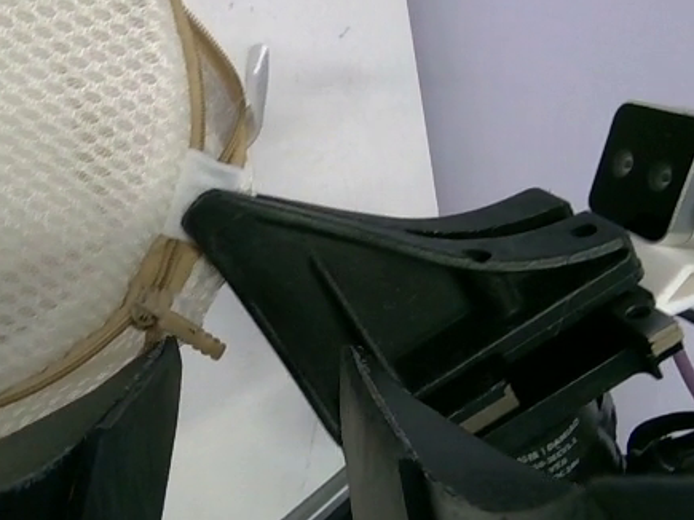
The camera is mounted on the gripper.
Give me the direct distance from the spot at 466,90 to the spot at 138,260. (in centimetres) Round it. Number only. 55
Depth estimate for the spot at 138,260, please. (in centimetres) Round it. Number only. 16
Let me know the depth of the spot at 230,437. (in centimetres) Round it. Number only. 38
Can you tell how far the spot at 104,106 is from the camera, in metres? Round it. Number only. 0.15
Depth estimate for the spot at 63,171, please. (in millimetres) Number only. 143
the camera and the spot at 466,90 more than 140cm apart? no
